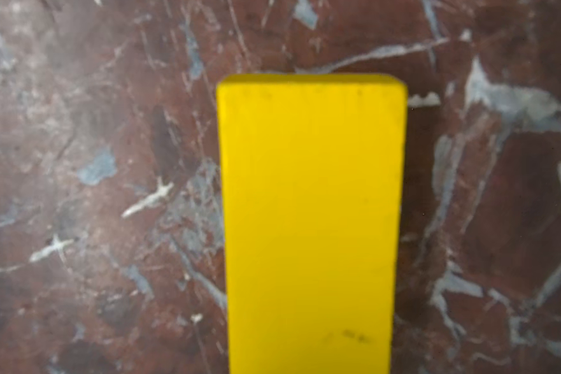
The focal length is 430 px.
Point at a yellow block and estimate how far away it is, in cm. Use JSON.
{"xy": [311, 132], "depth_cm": 6.7}
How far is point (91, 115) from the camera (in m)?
0.087
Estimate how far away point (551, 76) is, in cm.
8.8
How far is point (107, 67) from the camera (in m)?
0.085
